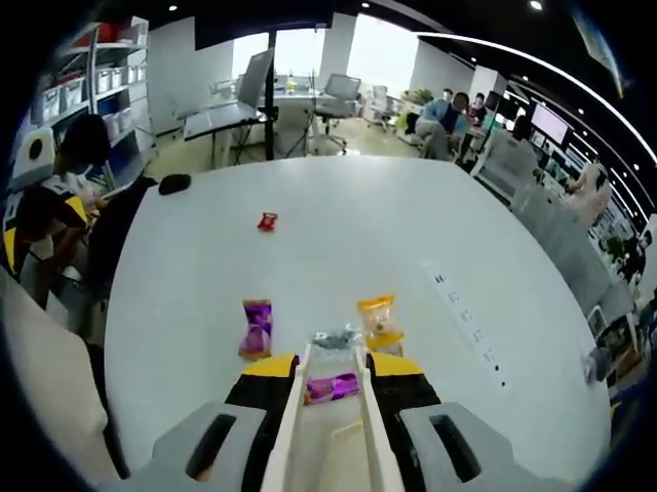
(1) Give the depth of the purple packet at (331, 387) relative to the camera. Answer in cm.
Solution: about 21.2 centimeters
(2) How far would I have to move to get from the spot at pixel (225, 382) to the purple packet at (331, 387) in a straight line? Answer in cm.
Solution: about 12.7 centimeters
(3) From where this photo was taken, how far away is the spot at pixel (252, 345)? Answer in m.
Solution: about 0.227 meters
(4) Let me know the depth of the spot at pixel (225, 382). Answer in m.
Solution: about 0.205 meters
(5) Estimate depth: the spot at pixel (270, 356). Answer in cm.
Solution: about 23.7 centimeters
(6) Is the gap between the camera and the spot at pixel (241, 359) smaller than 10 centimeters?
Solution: no
